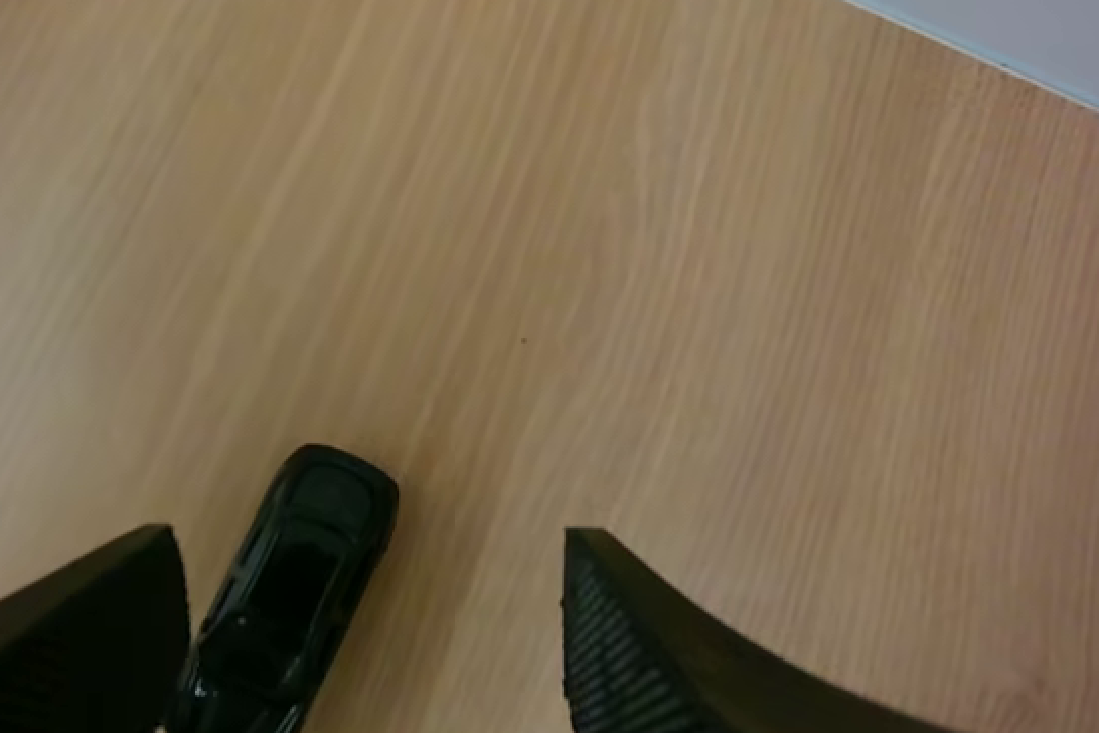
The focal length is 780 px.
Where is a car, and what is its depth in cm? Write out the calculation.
Pixel: (266, 647)
Edge pixels: (224, 582), (340, 638)
Span in the image = sqrt((340 - 224)**2 + (638 - 582)**2) = 129 px
True span ~ 2.6 cm
Depth = focal length * true span / span in the image = 780 * 2.6 / 129 = 15.7 cm
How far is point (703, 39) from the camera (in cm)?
21.1
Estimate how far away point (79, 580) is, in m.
0.095
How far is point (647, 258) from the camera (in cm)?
20.0
